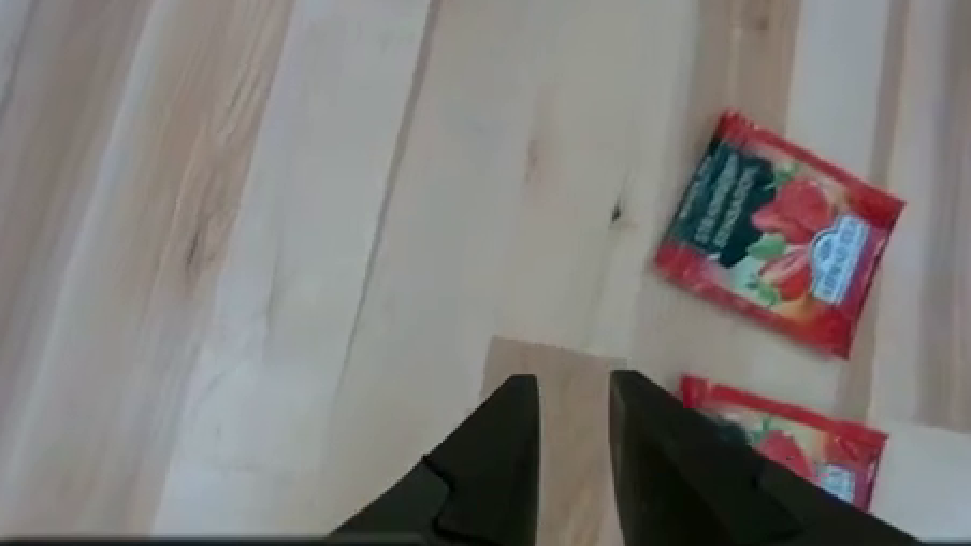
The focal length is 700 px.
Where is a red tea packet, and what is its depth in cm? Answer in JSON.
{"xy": [780, 228], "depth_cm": 24.1}
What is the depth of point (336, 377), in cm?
21.6
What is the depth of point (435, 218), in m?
0.23
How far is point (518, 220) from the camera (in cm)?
23.2
